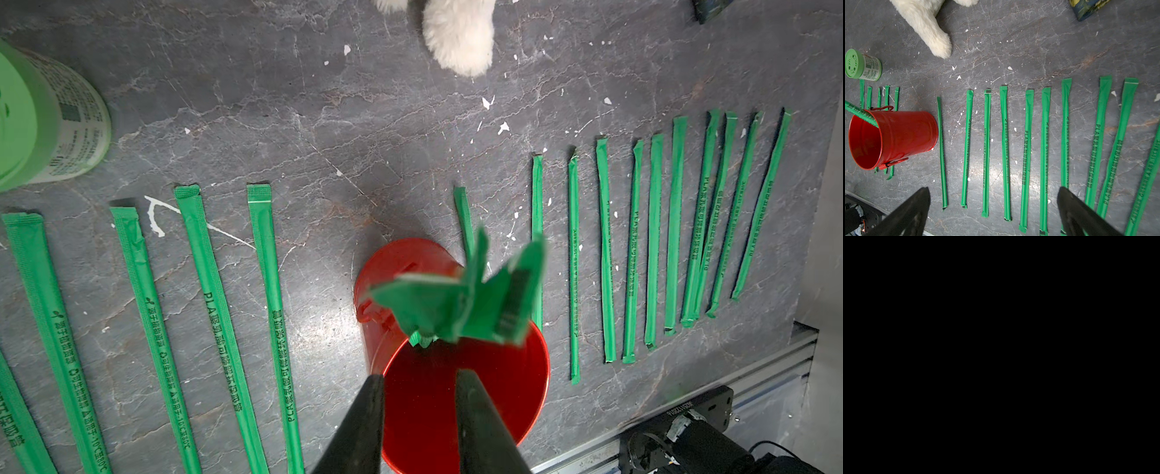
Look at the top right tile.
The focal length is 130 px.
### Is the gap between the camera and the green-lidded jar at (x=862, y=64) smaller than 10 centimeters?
Nope.

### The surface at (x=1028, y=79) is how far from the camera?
Estimated at 23.3 centimeters.

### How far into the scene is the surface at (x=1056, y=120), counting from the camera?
22.2 centimeters or so.

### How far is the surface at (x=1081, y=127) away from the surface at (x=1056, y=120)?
Around 3.7 centimeters, point to point.

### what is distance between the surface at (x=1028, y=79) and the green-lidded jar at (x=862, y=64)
approx 40.5 centimeters

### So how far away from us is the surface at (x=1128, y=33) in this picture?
The depth is 19.2 centimeters.

